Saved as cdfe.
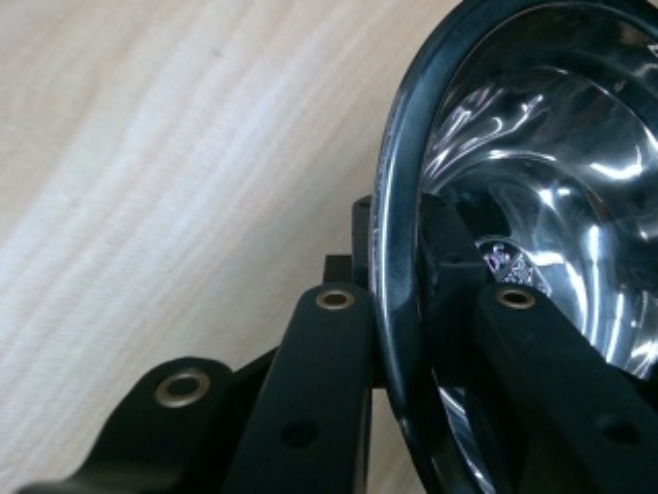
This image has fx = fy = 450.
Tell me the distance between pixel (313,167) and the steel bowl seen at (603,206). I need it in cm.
11 centimeters
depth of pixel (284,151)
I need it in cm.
18 centimeters
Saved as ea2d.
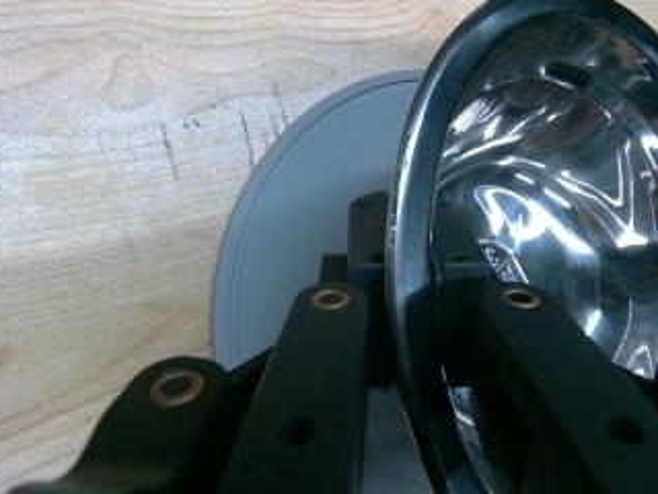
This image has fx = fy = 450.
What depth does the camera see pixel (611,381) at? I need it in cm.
5 centimeters
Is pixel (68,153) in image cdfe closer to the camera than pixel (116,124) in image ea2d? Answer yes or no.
no
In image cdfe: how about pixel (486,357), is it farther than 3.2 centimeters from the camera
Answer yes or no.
yes
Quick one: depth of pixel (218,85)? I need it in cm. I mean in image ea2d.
13 centimeters
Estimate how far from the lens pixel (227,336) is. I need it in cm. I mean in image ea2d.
11 centimeters
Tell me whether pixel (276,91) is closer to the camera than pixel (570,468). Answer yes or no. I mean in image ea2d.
no
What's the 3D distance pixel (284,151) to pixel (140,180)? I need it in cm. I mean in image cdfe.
5 centimeters
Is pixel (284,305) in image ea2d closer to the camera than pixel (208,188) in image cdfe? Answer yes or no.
yes
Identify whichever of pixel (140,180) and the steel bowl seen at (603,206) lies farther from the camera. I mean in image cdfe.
pixel (140,180)
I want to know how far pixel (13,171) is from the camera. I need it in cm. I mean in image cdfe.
17 centimeters
